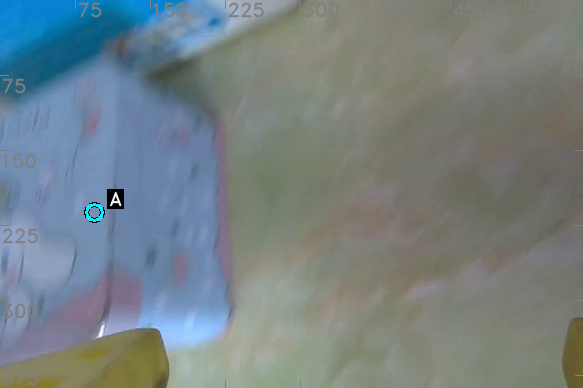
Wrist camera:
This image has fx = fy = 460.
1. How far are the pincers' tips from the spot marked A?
About 14.1 centimetres
